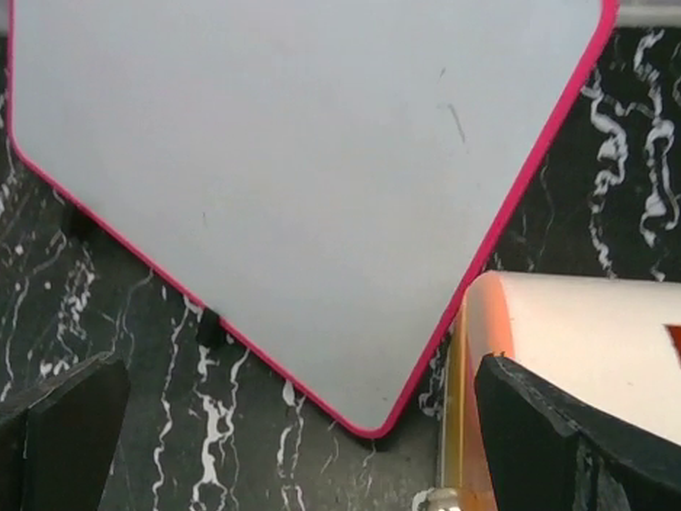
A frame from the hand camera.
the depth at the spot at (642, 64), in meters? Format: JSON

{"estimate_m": 0.57}

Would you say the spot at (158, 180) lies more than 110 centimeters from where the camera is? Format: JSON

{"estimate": false}

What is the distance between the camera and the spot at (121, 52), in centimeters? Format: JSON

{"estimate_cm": 43}

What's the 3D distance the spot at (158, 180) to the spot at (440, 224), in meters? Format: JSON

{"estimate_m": 0.22}

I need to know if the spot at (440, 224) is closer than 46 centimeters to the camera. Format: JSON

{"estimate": true}

